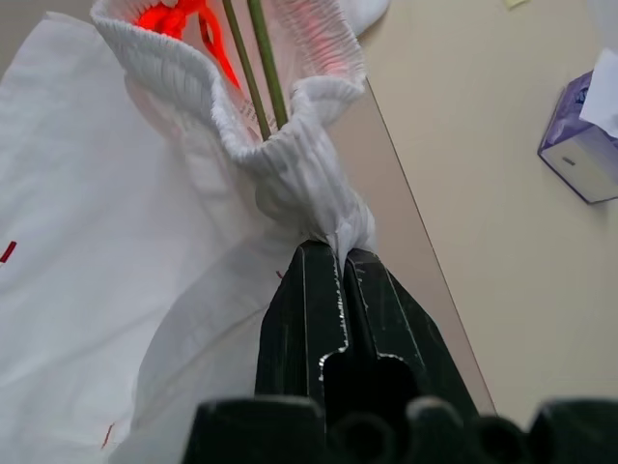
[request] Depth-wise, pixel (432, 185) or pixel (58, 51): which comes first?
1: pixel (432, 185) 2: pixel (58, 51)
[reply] 2: pixel (58, 51)
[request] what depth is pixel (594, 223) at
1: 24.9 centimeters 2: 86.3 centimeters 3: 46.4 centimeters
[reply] 3: 46.4 centimeters
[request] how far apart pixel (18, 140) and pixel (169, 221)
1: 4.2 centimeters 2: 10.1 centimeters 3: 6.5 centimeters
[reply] 2: 10.1 centimeters
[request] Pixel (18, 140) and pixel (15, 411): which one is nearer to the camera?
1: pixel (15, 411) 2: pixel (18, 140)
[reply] 1: pixel (15, 411)
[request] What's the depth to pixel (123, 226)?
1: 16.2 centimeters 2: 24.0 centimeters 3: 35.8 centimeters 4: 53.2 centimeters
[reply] 2: 24.0 centimeters
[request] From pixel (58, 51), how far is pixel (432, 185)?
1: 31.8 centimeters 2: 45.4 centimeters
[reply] 1: 31.8 centimeters
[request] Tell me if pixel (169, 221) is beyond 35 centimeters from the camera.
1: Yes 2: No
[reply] 2: No
